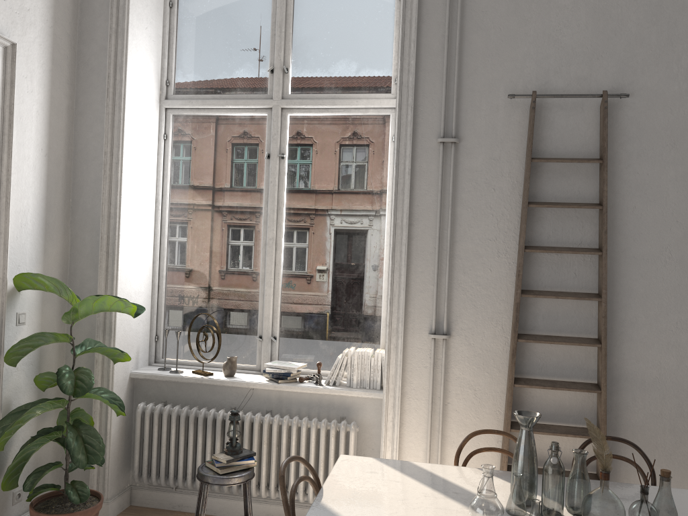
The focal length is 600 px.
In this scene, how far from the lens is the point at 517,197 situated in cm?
349

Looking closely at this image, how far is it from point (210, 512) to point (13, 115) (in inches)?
110

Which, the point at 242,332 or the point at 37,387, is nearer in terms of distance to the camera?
the point at 37,387

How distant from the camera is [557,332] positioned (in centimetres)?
344

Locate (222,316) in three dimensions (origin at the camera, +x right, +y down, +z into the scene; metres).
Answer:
(-0.88, 0.39, 4.33)

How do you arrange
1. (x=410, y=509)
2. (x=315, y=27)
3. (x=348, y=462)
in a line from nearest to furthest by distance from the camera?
(x=410, y=509) → (x=348, y=462) → (x=315, y=27)

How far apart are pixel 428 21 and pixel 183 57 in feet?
6.17

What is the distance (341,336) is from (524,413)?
5.88ft

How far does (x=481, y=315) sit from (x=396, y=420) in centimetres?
81

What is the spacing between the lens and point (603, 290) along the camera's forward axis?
130 inches

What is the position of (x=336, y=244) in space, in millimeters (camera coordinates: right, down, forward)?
(-50, -133, 4189)

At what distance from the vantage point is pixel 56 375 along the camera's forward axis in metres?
3.53

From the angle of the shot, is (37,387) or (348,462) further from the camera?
(37,387)

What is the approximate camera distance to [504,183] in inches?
138

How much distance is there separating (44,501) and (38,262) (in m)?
1.43

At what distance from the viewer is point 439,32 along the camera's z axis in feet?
11.7

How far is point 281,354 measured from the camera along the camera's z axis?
426cm

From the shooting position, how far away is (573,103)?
11.3 ft

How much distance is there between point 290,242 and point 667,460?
106 inches

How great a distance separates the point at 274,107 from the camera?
13.9 feet

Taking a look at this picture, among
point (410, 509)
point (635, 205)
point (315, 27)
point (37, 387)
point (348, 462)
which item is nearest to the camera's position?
point (410, 509)

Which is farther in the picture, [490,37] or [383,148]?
[383,148]

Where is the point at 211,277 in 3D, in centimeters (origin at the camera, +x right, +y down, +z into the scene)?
(-97, 11, 435)
